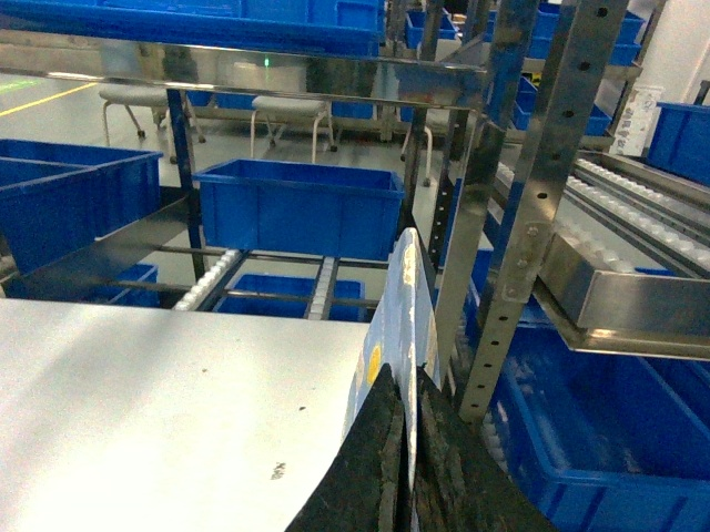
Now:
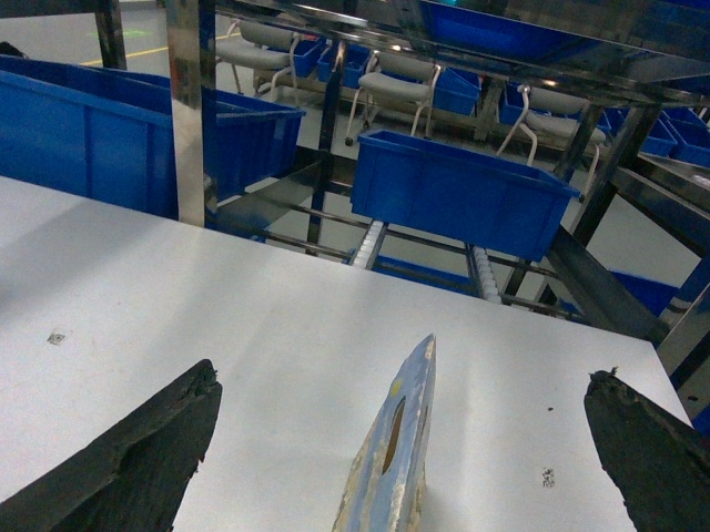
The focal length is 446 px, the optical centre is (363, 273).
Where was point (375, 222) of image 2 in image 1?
[228, 251]
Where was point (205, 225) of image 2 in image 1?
[8, 295]
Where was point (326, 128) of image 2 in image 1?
[186, 164]
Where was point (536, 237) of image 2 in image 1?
[378, 240]
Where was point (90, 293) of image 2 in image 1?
out of view
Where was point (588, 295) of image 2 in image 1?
hidden
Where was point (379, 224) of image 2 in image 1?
[232, 253]
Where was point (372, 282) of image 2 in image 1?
[166, 320]
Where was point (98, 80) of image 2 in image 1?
out of view
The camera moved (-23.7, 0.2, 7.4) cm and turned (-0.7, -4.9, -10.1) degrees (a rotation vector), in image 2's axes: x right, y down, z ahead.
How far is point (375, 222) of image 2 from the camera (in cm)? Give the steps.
Match in image 1: (228, 251)
Lens distortion: small
Without the rotation = (228, 251) rotated by (0.7, 4.9, 10.1) degrees = (275, 227)
Disparity in x = 275 - 375 = -100 px
Pixels from centre = 275 - 363 = -88 px
Depth = (focal length × move right - pixels from centre × move ahead) / disparity = (446 × (-23.7) - (-88) × 7.4) / (-100) = (-10570.2 - (-651.2)) / (-100) = -9919 / (-100) = 99.2 cm
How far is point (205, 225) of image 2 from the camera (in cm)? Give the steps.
Match in image 1: (8, 295)
Lens distortion: small
Without the rotation = (8, 295) rotated by (0.7, 4.9, 10.1) degrees = (68, 233)
Disparity in x = 68 - 205 = -137 px
Pixels from centre = 68 - 363 = -295 px
Depth = (focal length × move right - pixels from centre × move ahead) / disparity = (446 × (-23.7) - (-295) × 7.4) / (-137) = (-10570.2 - (-2183)) / (-137) = -8387.2 / (-137) = 61.2 cm
